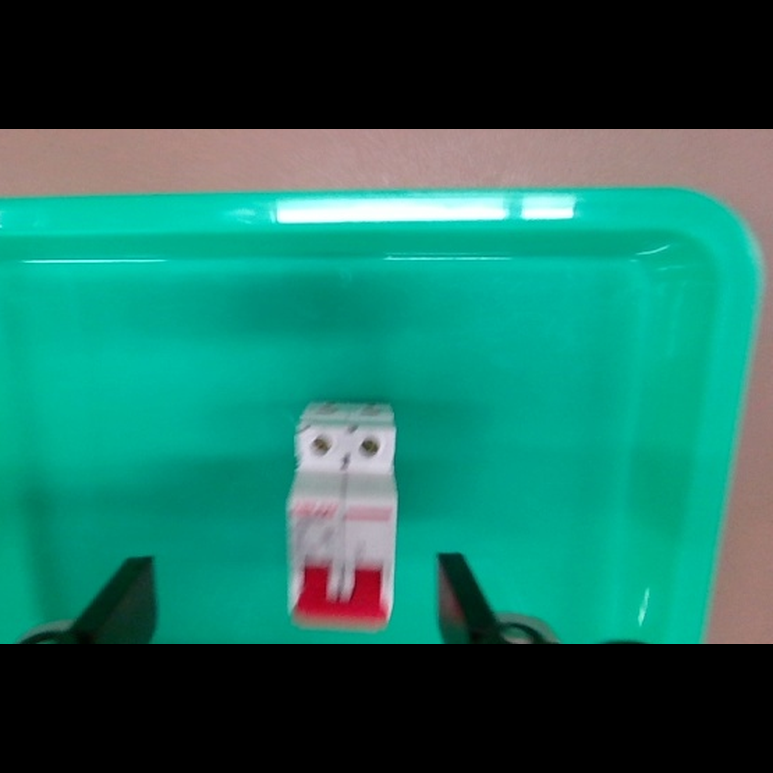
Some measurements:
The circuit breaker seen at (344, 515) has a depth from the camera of 179 millimeters.
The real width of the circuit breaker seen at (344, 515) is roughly 36 millimeters.
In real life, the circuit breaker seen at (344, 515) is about 85 millimeters long.
